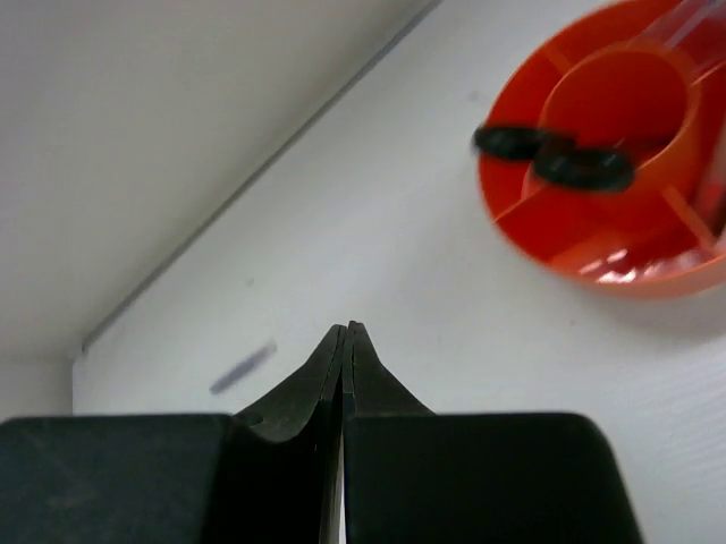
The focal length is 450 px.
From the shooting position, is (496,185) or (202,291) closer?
(496,185)

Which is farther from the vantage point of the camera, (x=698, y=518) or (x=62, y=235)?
(x=62, y=235)

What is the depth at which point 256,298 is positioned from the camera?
1.692 ft

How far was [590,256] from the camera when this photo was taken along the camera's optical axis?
23.0cm

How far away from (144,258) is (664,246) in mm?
638

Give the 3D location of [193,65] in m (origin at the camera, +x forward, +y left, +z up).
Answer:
(0.425, 0.164, 0.201)

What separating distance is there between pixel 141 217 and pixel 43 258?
5.67 inches

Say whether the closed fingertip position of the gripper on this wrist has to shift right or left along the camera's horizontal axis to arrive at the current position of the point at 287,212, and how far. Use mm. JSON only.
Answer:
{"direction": "left", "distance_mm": 83}

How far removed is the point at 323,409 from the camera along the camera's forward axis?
0.260 feet

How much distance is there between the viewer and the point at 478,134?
184 millimetres

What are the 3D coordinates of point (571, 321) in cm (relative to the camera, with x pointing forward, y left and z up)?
(30.4, -14.0, -3.1)

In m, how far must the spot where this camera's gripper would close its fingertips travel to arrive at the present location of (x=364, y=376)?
0.053

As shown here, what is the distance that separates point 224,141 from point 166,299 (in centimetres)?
26.2

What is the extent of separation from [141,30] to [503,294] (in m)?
0.376

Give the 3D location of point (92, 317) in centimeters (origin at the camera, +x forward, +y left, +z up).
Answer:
(73.7, 45.2, -7.1)

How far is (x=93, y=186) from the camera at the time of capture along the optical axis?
1.665 ft

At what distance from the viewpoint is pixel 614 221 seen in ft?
0.746

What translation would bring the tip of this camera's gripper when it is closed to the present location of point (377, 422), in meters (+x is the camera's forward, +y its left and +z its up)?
(-0.116, -0.006, 0.008)

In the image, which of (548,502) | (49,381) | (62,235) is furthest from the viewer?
(49,381)

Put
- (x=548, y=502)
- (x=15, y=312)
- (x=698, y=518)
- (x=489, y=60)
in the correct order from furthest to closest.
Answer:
1. (x=15, y=312)
2. (x=489, y=60)
3. (x=698, y=518)
4. (x=548, y=502)

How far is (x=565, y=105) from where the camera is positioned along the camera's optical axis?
220 millimetres

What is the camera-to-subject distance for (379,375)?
0.098 m

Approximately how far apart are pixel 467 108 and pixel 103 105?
34.5 centimetres

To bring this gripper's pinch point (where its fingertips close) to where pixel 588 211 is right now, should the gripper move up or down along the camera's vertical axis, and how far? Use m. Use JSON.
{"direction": "up", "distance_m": 0.053}

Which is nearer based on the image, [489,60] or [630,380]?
[630,380]

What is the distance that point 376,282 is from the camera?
41.4cm

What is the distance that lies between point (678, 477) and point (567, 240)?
152 mm
